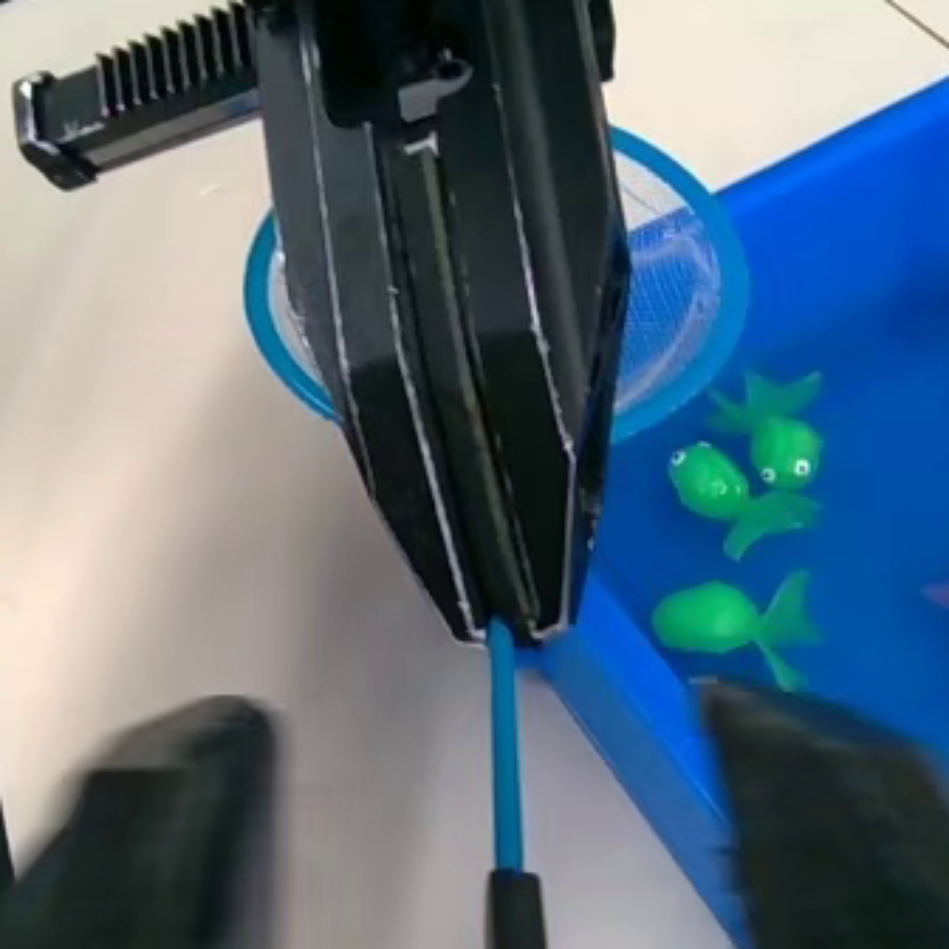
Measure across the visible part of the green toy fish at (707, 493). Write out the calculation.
Physical size ≈ 3.1 cm
Edges: (669, 473), (778, 532)
Size in the image = √((778 − 669)² + (532 − 473)²) = 124 px
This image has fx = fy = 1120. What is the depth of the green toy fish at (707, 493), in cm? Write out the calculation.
Distance = focal length × physical size / size in the image = 1120 × 3.1 / 124 = 28.0 cm
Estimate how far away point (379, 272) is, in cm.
10.4
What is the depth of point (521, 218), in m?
0.102
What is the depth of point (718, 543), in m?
0.277
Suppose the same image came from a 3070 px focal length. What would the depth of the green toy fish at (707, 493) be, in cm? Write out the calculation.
Distance = focal length × physical size / size in the image = 3070 × 3.1 / 124 = 76.8 cm
